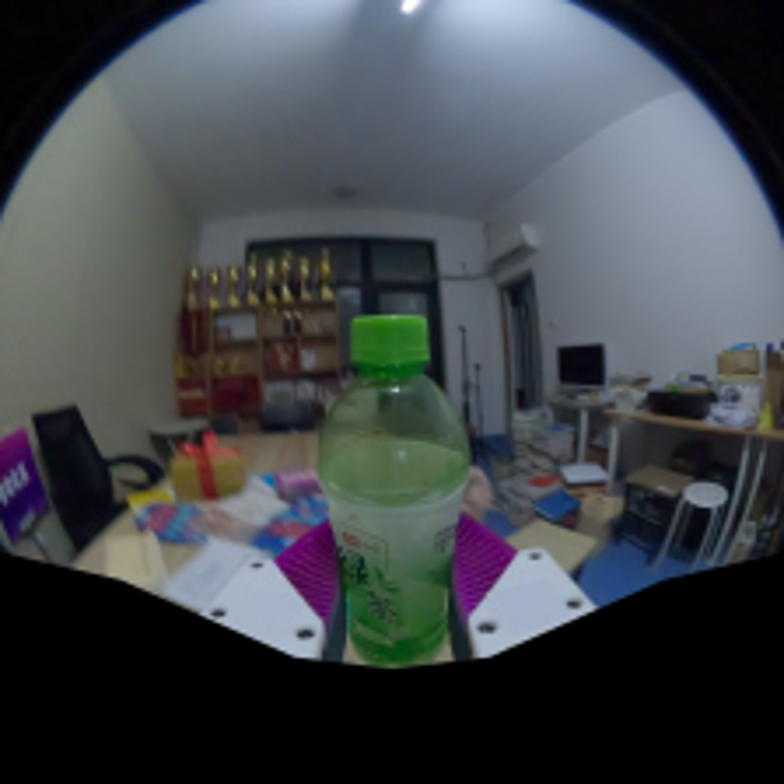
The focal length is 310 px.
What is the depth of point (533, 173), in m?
2.23
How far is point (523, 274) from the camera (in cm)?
294.6
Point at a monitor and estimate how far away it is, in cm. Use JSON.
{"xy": [579, 365], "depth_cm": 221.8}
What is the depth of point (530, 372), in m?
3.23
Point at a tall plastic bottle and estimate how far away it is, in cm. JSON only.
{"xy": [393, 449], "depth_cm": 8.5}
